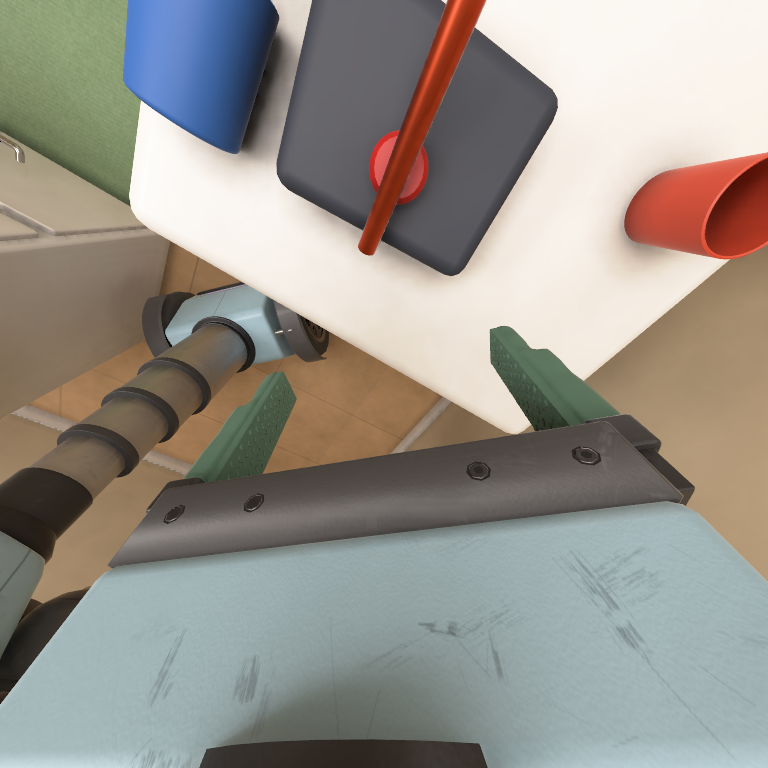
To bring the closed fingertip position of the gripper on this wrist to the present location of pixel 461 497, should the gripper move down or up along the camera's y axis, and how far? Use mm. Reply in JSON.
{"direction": "down", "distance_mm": 31}

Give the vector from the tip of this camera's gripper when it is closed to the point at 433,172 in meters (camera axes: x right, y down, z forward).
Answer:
(0.037, -0.153, 0.063)

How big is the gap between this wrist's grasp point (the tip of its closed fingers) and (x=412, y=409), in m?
1.366

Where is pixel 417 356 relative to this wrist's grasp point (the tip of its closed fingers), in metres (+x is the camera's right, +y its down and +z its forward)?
(0.044, -0.028, 0.224)

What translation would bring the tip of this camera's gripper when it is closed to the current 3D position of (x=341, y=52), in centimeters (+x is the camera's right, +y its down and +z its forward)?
(-2.9, -20.6, 3.0)

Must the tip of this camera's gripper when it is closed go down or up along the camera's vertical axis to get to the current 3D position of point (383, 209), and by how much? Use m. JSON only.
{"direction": "up", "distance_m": 0.118}

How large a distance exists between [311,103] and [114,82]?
1.215 metres

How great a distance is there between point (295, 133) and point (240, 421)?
8.51 inches

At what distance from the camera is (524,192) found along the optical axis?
0.279m

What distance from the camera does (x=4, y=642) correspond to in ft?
0.991

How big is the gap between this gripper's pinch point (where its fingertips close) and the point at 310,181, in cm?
17.3

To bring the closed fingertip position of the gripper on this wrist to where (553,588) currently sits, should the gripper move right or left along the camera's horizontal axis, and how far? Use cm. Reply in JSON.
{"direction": "right", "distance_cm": 2.2}

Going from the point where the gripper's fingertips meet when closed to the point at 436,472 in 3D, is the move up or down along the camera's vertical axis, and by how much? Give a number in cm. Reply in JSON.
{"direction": "down", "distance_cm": 2.8}

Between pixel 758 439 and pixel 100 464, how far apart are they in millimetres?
1112

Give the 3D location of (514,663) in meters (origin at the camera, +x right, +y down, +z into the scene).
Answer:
(0.016, 0.033, 0.033)

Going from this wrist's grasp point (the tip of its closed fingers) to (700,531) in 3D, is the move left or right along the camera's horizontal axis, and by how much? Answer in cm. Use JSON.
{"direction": "right", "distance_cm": 4.4}

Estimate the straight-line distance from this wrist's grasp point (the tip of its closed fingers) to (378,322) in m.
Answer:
0.211

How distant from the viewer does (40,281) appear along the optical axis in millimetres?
691

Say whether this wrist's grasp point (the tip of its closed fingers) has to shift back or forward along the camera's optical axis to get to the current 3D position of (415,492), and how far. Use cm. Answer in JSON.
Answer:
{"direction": "back", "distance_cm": 9.6}

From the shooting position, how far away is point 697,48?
0.227 meters
